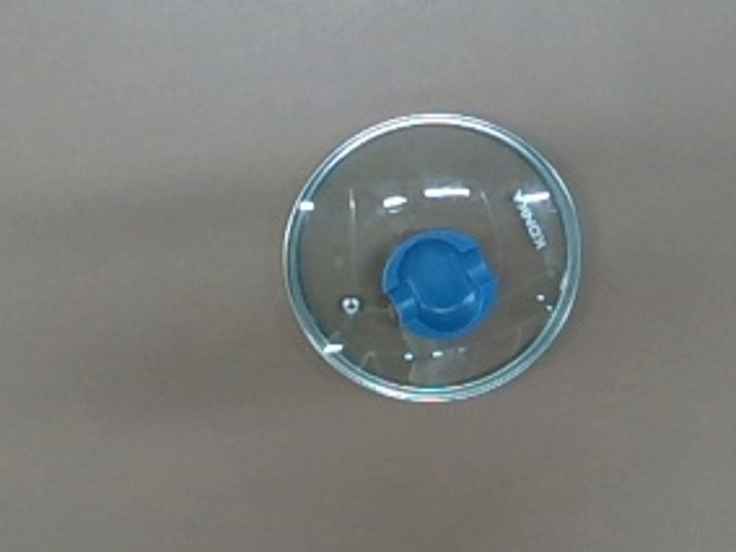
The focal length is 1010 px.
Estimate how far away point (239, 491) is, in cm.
62.8
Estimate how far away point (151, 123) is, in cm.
57.3
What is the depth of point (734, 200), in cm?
57.1
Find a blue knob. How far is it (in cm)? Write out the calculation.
Location: (439, 278)
Opposite edges: (415, 234), (464, 332)
Size in pixels = √((464 - 415)² + (332 - 234)²) = 110 px
Physical size ≈ 5.9 cm
Distance from the camera = focal length · physical size / size in pixels = 1010 · 5.9 / 110 = 54.2 cm
